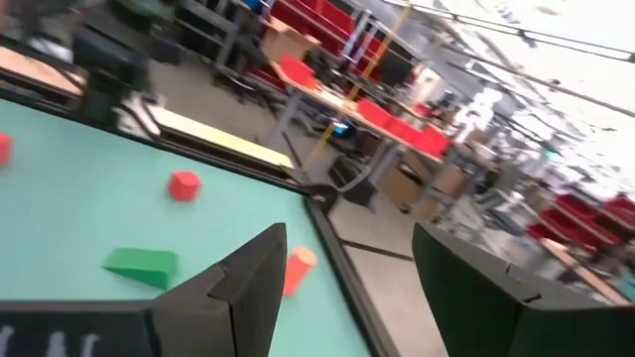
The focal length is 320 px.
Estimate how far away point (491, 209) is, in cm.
352.7
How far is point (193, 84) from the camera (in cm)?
318.4
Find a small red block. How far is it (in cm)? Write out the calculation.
Pixel: (184, 186)
Edge pixels: (180, 200), (189, 172)
Size in the image = √((189 - 180)² + (200 - 172)²) = 29 px
True size ≈ 3.9 cm
Distance = focal length · true size / size in the image = 320 · 3.9 / 29 = 43.0 cm
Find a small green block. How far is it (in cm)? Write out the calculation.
Pixel: (146, 266)
Edge pixels: (112, 251), (174, 273)
Size in the image = √((174 - 112)² + (273 - 251)²) = 66 px
True size ≈ 6.5 cm
Distance = focal length · true size / size in the image = 320 · 6.5 / 66 = 31.5 cm
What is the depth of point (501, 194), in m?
3.46
